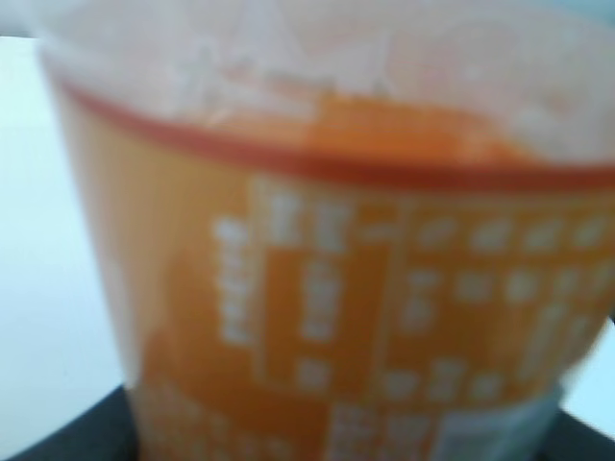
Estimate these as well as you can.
far object point 20,362 vs point 43,205 = Point 43,205.
point 2,74 minus point 34,418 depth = 16.7 cm.
point 32,356 distance to camera = 19.1 cm.
camera depth of point 39,402 = 18.0 cm.
point 12,271 camera distance = 21.8 cm.
distance point 34,418 to point 43,205 = 12.3 cm.
